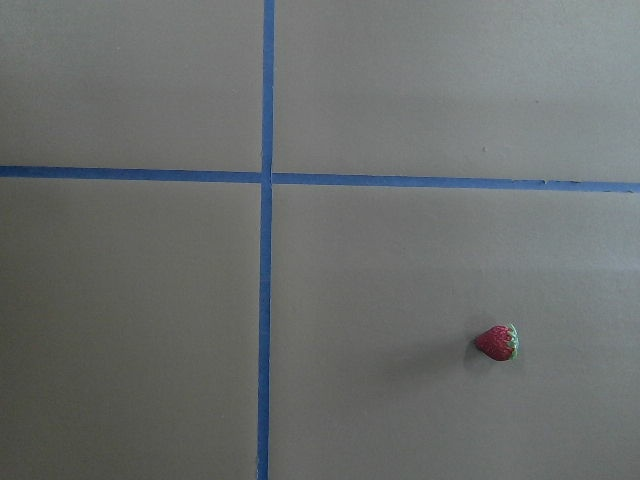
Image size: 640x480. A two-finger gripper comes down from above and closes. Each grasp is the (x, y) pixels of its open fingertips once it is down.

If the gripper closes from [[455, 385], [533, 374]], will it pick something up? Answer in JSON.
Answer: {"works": false, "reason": "misses"}

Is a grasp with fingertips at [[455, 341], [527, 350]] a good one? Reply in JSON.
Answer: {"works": true}

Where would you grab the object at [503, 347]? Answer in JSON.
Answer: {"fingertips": [[483, 367], [501, 311]]}

